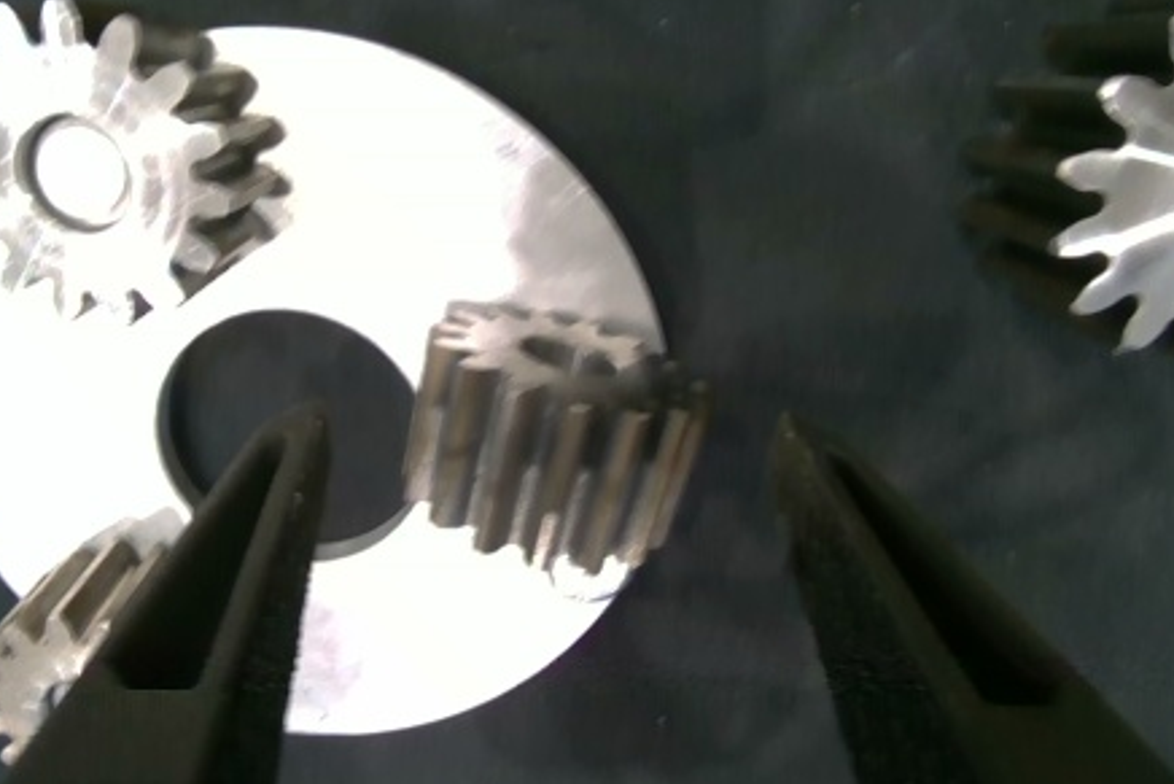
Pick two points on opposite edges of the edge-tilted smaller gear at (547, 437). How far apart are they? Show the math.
Real size ≈ 4.0 cm
Edges: (409, 425), (699, 451)
Apparent size = √((699 − 409)² + (451 − 425)²) = 291 px
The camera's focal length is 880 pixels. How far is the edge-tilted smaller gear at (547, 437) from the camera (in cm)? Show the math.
Depth = focal length × real size ÷ apparent size = 880 × 4.0 ÷ 291 = 12.1 cm
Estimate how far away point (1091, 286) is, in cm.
12.1
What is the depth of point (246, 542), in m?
0.099
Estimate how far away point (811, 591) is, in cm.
11.0
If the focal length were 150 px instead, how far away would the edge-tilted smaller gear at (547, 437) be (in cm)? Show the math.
Depth = focal length × real size ÷ apparent size = 150 × 4.0 ÷ 291 = 2.1 cm
